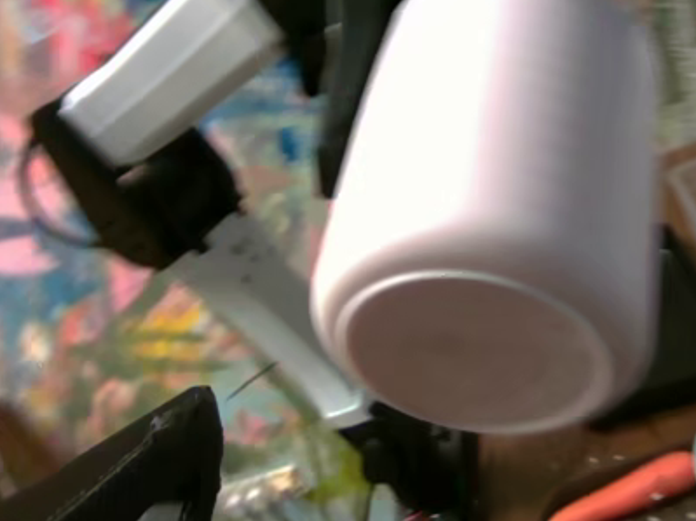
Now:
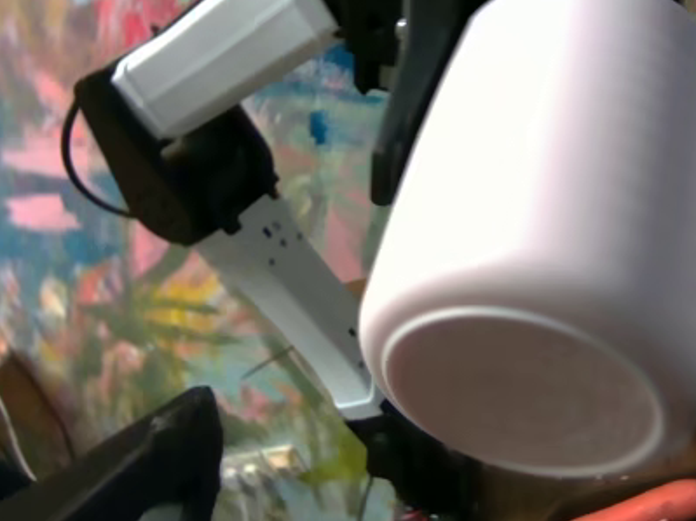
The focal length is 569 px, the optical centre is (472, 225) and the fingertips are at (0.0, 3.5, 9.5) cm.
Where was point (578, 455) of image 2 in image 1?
[534, 409]
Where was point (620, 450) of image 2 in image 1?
[569, 397]
